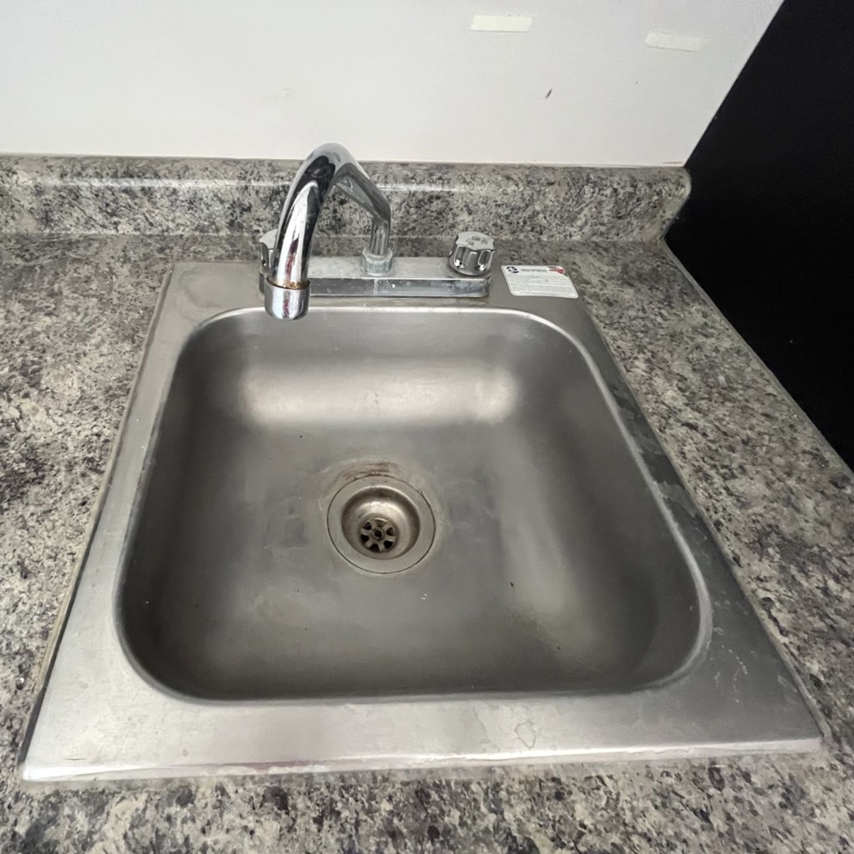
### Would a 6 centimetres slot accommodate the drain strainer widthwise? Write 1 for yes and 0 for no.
0

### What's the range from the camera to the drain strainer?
61.1 centimetres

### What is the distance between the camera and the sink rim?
38.8 centimetres

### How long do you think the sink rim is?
41.0 centimetres

